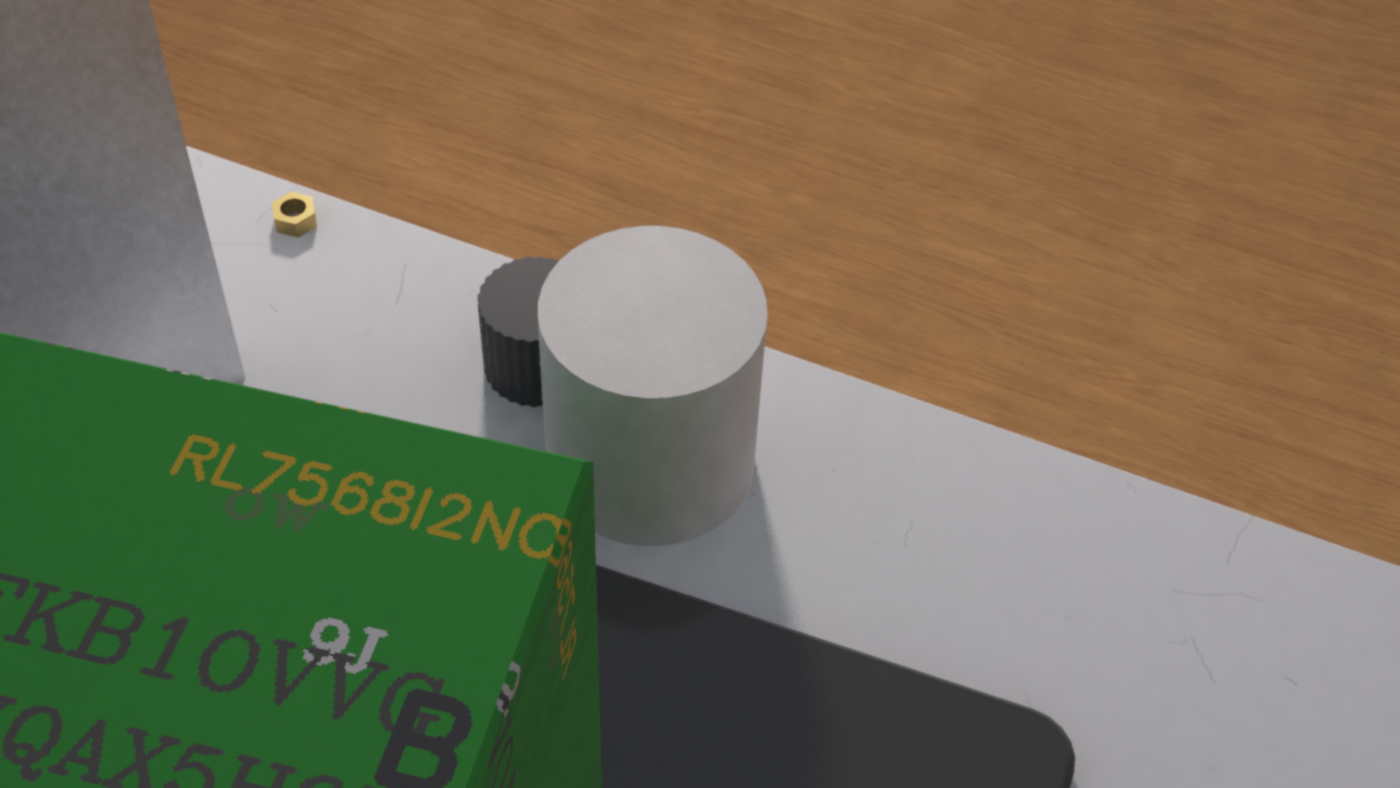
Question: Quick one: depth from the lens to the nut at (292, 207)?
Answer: 44.3 centimetres

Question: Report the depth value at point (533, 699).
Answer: 19.4 centimetres

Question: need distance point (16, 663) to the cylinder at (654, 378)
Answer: 18.3 centimetres

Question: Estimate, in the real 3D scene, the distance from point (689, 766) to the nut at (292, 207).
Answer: 17.9 centimetres

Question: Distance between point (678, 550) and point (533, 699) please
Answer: 19.3 centimetres

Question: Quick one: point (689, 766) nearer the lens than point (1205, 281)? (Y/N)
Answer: Y

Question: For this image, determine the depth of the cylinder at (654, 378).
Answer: 35.1 centimetres

